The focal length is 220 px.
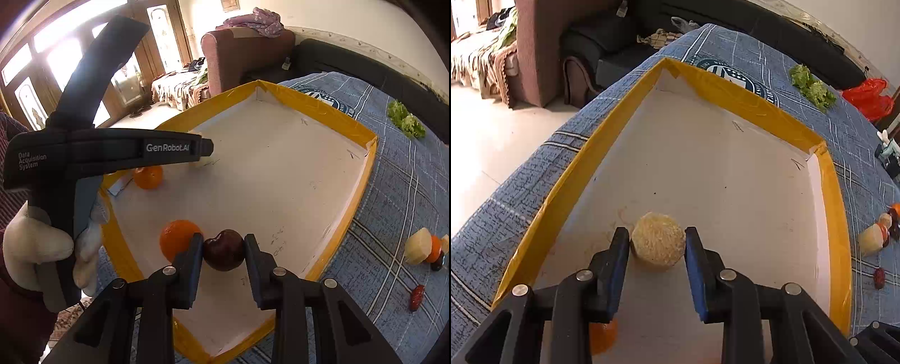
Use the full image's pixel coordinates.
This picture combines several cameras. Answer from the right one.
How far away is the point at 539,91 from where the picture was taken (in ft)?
3.392

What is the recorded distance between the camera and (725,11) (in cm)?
106.2

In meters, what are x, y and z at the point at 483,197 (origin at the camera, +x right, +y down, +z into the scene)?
(-0.970, 0.091, 0.786)

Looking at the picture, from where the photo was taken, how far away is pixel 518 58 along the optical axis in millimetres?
853

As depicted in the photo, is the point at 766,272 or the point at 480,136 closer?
the point at 766,272

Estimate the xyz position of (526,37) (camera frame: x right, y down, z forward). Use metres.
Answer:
(-0.748, -0.750, 0.735)

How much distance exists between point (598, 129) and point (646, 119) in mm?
75

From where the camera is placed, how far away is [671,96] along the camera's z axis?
0.746ft

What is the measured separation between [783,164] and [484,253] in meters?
0.294

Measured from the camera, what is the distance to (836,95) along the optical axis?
501mm

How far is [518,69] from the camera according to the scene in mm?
921

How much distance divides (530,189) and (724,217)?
151 millimetres

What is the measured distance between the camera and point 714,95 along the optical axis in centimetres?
23.7

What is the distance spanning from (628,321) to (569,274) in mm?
46

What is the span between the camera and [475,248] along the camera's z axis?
3.73 inches

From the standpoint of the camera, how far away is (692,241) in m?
0.099

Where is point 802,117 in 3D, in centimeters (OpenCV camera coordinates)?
(22.3, -10.9, 32.1)

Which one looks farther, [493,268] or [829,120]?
[829,120]

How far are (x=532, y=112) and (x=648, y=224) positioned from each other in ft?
4.813

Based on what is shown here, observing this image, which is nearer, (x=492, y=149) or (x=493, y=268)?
(x=493, y=268)

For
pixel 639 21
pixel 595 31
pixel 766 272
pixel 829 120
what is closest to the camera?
pixel 766 272

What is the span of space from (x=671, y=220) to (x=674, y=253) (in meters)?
0.018

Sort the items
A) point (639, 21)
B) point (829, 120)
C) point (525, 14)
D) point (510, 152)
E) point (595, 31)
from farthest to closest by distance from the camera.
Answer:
point (639, 21) → point (510, 152) → point (595, 31) → point (525, 14) → point (829, 120)
